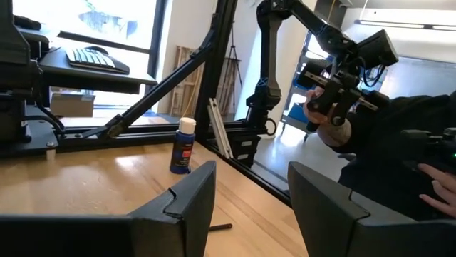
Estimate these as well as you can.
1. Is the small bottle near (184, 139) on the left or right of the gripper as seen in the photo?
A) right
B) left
B) left
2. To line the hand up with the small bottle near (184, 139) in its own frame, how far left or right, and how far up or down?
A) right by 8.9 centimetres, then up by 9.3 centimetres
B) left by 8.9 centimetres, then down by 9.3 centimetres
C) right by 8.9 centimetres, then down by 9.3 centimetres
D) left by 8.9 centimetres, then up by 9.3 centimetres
B) left by 8.9 centimetres, then down by 9.3 centimetres
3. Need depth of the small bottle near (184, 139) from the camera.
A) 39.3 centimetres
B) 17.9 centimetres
A) 39.3 centimetres
